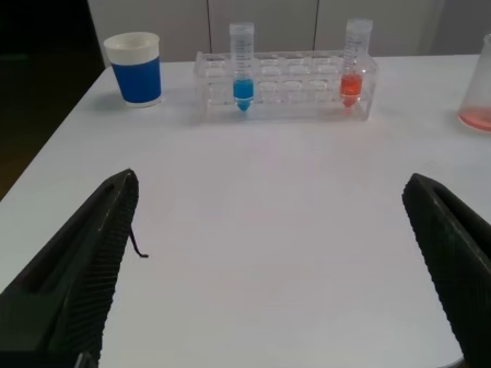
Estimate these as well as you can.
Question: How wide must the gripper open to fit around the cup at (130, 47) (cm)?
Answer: 6.3 cm

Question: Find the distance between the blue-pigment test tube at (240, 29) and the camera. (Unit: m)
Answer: 0.440 m

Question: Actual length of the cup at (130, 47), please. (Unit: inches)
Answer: 4.2 in

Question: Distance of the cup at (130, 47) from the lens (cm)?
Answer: 47.5 cm

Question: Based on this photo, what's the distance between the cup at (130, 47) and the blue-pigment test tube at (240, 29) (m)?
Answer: 0.152 m

